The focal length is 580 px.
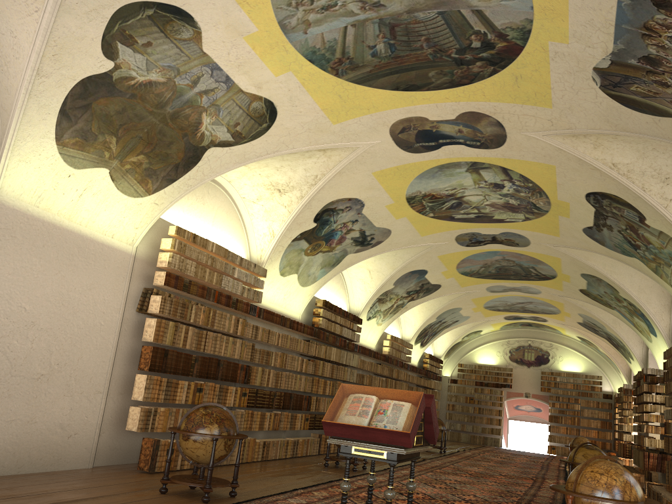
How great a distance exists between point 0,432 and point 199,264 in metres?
5.27

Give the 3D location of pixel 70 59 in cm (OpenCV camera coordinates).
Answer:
(-384, -296, 842)

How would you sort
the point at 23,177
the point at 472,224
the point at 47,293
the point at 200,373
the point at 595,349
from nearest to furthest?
the point at 23,177, the point at 47,293, the point at 200,373, the point at 472,224, the point at 595,349

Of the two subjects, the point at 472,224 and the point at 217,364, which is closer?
the point at 217,364

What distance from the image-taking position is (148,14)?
835cm

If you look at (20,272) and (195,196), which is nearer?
(20,272)

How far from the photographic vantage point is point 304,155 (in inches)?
520

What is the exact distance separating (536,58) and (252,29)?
4.45m

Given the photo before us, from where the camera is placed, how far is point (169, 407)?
474 inches

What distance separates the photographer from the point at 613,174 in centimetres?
1172

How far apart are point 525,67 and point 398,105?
273 centimetres

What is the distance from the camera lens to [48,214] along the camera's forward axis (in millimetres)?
9615

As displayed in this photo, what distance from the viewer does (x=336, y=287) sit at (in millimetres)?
21623

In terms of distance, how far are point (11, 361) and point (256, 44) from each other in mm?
6329

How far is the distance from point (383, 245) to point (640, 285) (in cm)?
826

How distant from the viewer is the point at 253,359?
48.7 feet

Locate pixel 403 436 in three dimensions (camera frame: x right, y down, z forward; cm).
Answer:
(89, 226, 758)

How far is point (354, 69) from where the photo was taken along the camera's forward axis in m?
10.3

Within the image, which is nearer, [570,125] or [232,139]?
[570,125]

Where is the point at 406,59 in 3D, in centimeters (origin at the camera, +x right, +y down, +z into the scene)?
(121, -349, 995)

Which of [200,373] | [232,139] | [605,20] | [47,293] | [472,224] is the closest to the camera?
[605,20]

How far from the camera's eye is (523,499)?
43.3 feet

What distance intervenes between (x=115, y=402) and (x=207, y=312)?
268 centimetres
